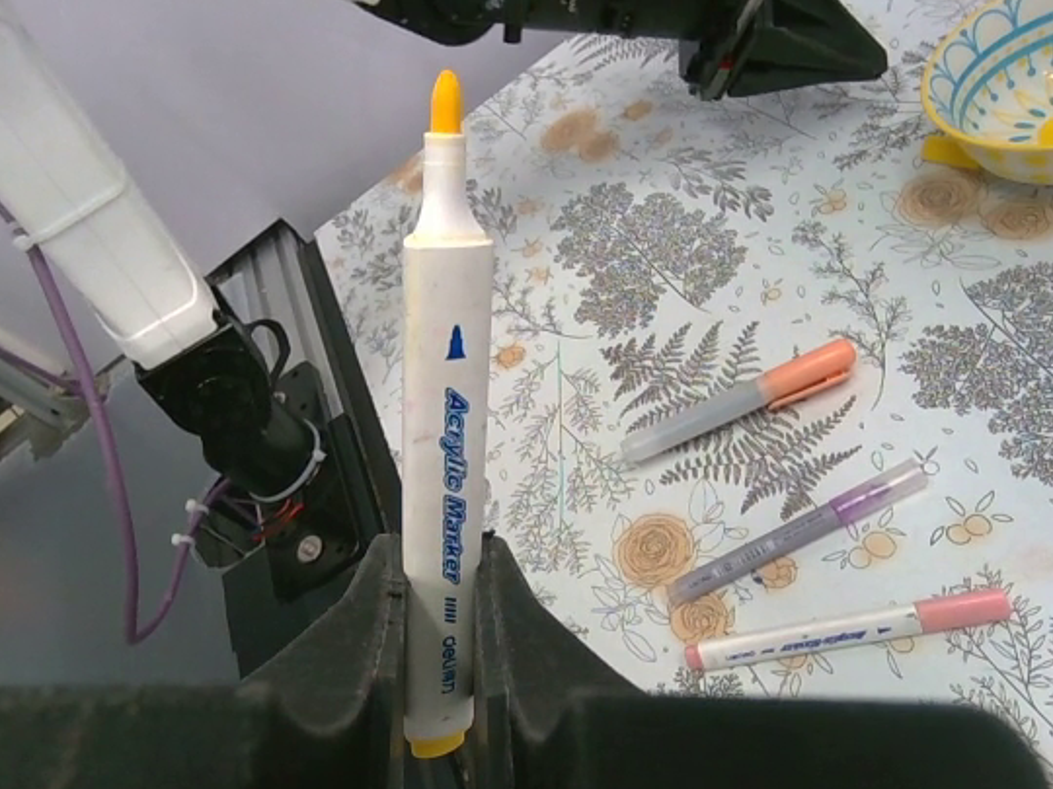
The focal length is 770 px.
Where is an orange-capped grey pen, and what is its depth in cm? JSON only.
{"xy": [823, 369], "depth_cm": 35.8}
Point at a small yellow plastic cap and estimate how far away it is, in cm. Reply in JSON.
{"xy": [445, 98], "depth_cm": 9.8}
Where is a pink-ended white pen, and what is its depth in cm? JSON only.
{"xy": [974, 608], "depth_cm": 28.9}
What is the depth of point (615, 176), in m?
0.531
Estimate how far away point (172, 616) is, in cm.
54.2
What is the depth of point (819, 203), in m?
0.430
